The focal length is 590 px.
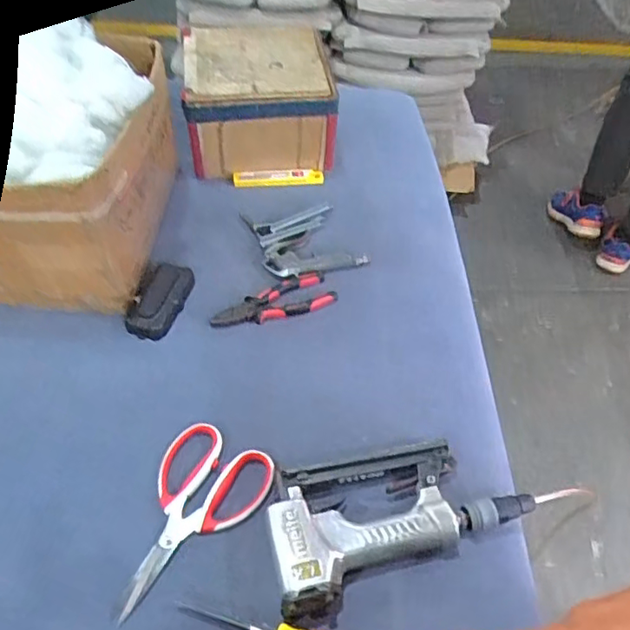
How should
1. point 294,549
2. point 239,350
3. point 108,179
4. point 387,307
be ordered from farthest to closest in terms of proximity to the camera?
1. point 387,307
2. point 239,350
3. point 108,179
4. point 294,549

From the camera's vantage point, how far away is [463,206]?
6.885ft

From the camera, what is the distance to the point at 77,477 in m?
0.58

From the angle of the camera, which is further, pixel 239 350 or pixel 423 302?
pixel 423 302

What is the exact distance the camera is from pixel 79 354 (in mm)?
667

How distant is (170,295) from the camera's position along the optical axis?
2.377 feet

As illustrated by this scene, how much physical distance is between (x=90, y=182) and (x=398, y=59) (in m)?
1.39

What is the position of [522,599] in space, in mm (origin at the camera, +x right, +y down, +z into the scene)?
(196, 268, 560)

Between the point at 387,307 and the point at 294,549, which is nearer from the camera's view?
the point at 294,549

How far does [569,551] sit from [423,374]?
835 mm

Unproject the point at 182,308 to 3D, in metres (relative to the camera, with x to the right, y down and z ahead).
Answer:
(-0.161, -0.008, 0.721)

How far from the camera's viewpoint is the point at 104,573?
525mm

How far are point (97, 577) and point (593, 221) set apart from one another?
1.81 metres

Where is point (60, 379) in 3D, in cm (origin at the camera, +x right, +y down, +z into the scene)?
(-27.7, 7.0, 64.7)

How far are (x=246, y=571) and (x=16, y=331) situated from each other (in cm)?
37.6

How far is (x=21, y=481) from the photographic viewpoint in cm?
58.5

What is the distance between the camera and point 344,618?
1.692 feet

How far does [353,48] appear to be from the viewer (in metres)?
1.75

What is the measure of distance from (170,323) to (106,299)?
0.08 m

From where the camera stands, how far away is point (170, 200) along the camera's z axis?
2.664ft

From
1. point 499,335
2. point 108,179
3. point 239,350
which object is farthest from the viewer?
point 499,335

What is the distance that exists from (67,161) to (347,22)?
1.42 metres

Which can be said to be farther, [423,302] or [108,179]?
[423,302]
